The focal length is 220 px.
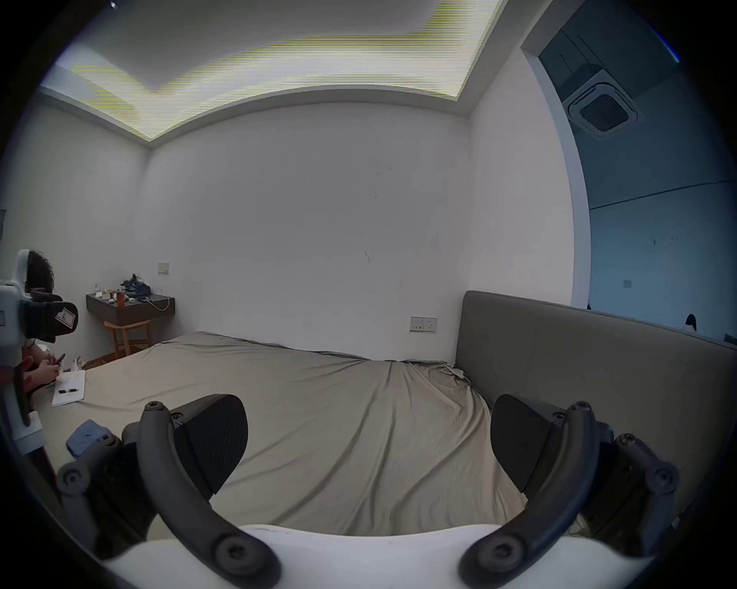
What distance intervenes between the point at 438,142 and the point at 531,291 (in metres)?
1.203

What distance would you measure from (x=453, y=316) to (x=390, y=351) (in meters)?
0.469

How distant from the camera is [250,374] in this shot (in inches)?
37.32

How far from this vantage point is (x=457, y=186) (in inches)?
50.41

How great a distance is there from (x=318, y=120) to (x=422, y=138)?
77.3cm

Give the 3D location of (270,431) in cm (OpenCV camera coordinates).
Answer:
(-32.4, 45.5, 58.6)

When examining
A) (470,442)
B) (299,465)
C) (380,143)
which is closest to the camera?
(299,465)

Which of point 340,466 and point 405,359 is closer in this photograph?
point 340,466

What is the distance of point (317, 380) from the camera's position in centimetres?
100.2

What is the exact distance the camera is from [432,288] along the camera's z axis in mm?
1346

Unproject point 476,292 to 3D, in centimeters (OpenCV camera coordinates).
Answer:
(62.7, -1.6, 116.9)

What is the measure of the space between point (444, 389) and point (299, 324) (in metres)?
0.962

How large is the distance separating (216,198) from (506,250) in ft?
6.370

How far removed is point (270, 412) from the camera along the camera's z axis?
0.690 m

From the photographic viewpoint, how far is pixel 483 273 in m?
1.170

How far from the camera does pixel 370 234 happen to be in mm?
1322

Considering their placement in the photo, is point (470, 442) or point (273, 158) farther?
point (273, 158)

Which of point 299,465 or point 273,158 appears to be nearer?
point 299,465

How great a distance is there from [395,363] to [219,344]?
1177 millimetres

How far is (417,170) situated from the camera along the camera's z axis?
4.191 feet

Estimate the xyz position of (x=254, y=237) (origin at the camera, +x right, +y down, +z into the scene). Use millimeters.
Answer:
(-776, -391, 1324)

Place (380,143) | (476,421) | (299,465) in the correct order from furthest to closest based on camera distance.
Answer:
(380,143)
(476,421)
(299,465)

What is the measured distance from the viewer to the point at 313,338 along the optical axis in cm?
138.3
